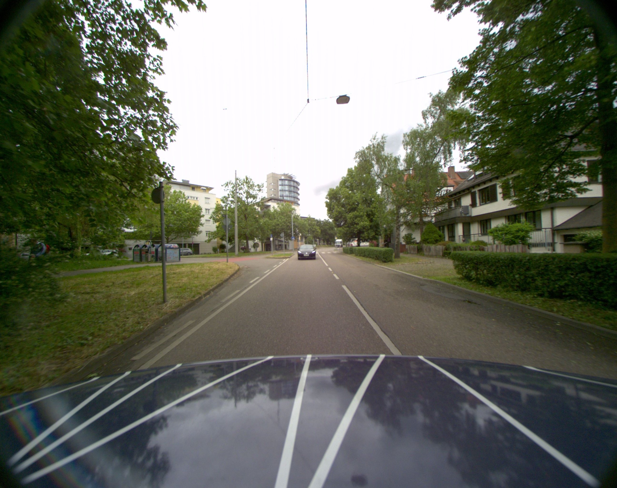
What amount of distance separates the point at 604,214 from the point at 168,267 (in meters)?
18.6

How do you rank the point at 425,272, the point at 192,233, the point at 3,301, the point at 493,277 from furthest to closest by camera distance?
1. the point at 192,233
2. the point at 425,272
3. the point at 493,277
4. the point at 3,301

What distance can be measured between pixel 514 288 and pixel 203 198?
57.2 metres

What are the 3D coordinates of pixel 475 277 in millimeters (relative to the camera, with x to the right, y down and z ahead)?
(5259, 998, 6861)

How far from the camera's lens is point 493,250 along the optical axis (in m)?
14.3

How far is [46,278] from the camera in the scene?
3923 millimetres

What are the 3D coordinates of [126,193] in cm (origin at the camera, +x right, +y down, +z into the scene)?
(-519, -150, 615)

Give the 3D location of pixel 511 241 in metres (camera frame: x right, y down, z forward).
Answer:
(13.50, -0.30, 14.50)

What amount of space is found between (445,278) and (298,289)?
6.44m

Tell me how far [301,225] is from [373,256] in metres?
40.8

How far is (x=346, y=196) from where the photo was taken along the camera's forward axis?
93.8 ft

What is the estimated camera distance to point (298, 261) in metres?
20.8

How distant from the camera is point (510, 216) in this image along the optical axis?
16.9 metres

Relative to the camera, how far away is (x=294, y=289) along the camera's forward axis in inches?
314

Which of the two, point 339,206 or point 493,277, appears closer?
point 493,277

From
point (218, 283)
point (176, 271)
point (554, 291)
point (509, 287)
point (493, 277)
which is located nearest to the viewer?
point (554, 291)

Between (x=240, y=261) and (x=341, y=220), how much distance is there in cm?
1398

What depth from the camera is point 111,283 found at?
8.85m

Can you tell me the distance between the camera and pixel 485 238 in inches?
768

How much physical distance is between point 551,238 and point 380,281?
1365 centimetres

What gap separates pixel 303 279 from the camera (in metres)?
10.3

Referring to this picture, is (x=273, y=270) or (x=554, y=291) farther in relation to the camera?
(x=273, y=270)

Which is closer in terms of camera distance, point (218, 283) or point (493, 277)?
point (493, 277)
